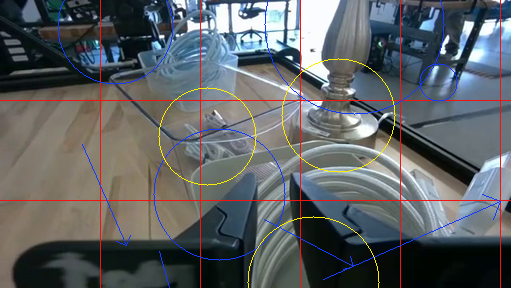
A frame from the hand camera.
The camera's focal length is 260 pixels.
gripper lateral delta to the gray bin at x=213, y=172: left 0.04 metres
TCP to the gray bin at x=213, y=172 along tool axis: 0.09 metres
